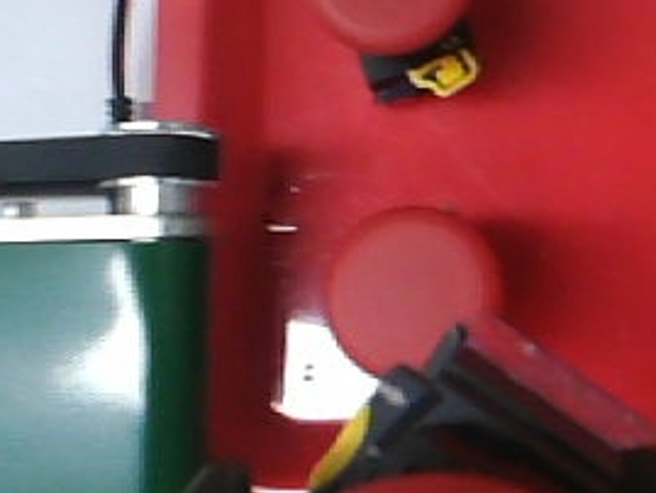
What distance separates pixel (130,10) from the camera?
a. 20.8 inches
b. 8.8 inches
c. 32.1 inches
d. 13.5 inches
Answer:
d
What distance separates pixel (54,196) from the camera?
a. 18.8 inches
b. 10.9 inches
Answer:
b
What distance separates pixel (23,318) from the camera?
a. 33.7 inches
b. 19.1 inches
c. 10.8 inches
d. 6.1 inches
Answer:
c
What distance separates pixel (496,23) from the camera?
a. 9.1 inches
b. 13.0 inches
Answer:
b
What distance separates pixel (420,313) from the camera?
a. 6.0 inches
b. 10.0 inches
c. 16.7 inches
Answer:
b
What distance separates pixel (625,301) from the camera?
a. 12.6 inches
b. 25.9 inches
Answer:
a
